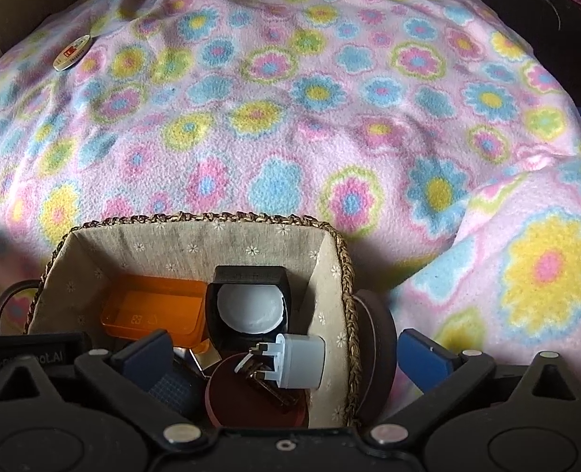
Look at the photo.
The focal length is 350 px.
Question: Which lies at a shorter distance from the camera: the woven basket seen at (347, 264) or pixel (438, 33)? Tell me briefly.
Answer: The woven basket seen at (347, 264) is closer to the camera.

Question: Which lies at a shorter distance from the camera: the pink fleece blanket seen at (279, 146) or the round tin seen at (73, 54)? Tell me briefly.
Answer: The pink fleece blanket is closer to the camera.

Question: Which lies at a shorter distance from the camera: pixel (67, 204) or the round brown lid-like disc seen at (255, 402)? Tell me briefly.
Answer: The round brown lid-like disc seen at (255, 402) is closer to the camera.

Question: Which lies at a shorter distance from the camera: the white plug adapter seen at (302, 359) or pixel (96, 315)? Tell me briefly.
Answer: The white plug adapter seen at (302, 359) is closer to the camera.

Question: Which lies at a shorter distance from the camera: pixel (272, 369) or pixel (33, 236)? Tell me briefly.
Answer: Pixel (272, 369) is closer to the camera.

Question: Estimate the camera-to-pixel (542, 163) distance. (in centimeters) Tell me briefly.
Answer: Maybe 22.9 centimeters.

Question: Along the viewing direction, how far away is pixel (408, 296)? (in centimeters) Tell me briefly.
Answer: I'd say 21.5 centimeters.

